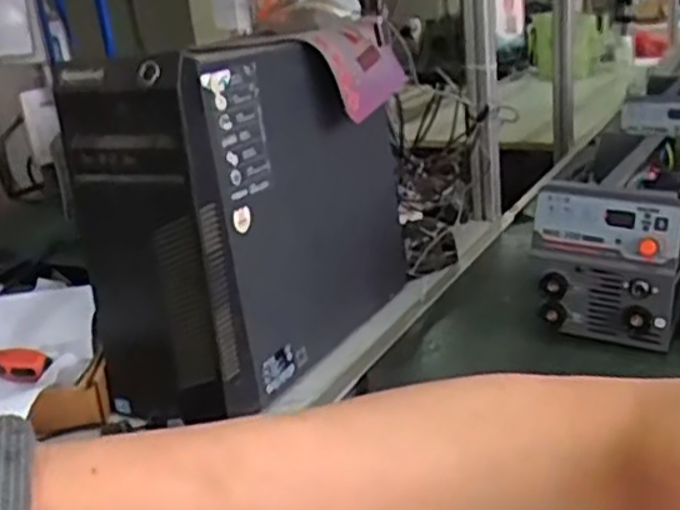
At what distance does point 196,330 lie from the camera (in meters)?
0.78

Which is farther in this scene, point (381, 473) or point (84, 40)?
point (84, 40)

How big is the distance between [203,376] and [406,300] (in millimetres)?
379

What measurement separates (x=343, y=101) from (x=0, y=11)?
1.700 feet

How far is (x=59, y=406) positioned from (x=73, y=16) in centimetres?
60.6

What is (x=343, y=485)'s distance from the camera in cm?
24.0

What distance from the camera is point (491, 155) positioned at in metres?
1.31

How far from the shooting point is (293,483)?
234mm

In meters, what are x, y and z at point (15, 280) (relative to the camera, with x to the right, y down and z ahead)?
(-0.637, 0.050, 1.588)

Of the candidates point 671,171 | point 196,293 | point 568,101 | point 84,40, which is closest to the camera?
point 196,293

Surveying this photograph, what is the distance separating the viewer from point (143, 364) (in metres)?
0.84

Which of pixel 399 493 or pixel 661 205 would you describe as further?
pixel 661 205

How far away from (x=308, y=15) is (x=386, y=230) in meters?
0.30

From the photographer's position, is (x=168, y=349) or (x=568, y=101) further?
(x=568, y=101)

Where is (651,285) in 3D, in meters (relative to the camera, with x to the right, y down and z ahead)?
(0.334, 0.033, 0.832)

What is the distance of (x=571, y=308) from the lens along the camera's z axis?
89.0 cm

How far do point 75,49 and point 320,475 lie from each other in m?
1.07

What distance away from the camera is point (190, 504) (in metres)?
0.22

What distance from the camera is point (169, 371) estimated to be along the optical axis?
2.685 feet

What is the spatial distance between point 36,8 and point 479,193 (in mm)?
747

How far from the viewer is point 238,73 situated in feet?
2.55

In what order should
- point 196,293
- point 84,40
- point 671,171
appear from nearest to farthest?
point 196,293
point 671,171
point 84,40

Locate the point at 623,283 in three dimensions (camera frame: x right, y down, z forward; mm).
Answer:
(311, 31, 853)
